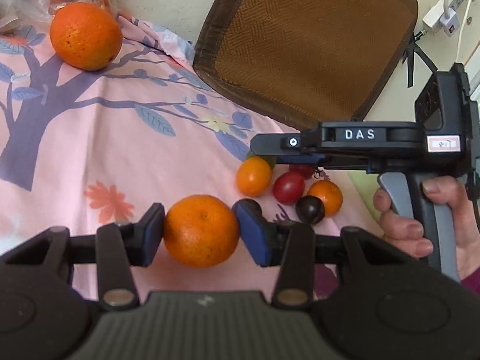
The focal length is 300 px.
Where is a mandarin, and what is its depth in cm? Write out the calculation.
Location: (201, 231)
Opposite edges: (164, 231), (239, 231)
Size in the image = 239 − 164 = 75 px
Real size ≈ 3.5 cm
Depth = focal length × real size / size in the image = 300 × 3.5 / 75 = 14.0 cm
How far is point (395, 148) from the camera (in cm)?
17.3
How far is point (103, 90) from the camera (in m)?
0.252
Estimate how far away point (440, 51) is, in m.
0.513
